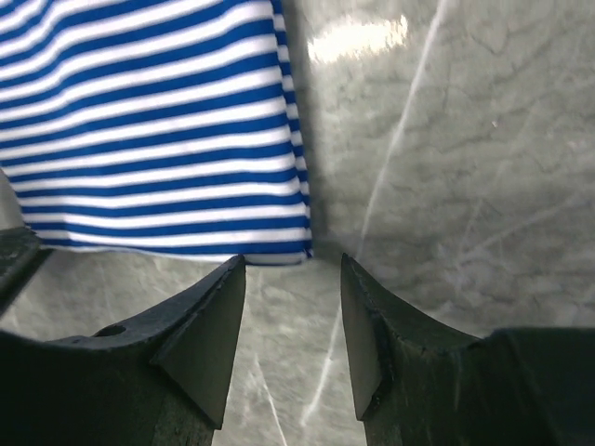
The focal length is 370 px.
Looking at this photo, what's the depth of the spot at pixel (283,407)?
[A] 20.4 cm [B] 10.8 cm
A
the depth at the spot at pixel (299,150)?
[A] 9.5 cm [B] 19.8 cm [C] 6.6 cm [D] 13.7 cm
D
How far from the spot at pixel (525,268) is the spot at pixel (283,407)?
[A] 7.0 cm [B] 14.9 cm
B
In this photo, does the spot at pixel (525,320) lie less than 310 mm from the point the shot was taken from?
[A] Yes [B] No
A
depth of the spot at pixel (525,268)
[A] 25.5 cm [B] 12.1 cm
B
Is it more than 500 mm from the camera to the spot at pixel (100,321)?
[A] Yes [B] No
B
